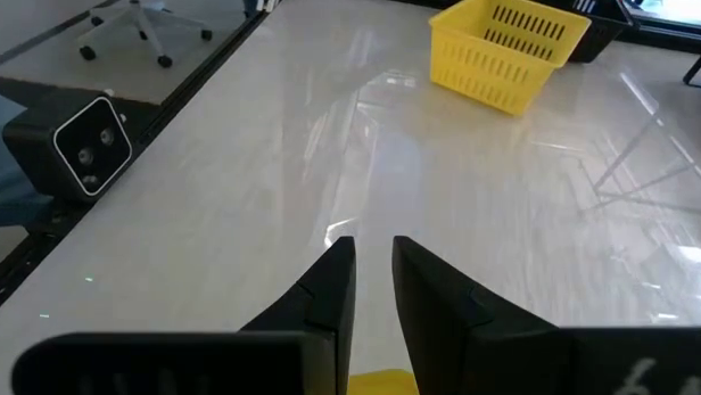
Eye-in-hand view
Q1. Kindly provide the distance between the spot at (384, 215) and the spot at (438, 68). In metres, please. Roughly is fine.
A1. Estimated: 0.18m.

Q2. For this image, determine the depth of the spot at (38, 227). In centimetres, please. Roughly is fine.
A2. About 20cm from the camera.

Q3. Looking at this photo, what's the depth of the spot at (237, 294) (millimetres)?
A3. 184mm from the camera.

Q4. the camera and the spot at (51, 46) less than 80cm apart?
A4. Nope

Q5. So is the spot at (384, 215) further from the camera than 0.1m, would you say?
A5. Yep

